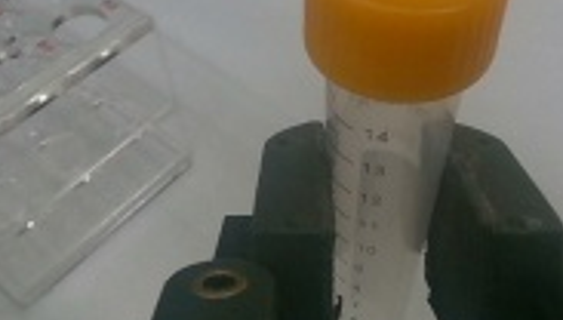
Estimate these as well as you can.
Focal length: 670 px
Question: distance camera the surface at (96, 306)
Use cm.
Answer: Looks like 22.7cm.

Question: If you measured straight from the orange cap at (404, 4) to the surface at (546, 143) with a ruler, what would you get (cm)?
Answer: About 21.8cm, straight-line.

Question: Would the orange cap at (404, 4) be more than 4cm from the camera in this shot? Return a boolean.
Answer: True

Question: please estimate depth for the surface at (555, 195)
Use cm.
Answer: The surface at (555, 195) sits about 24.0cm away.

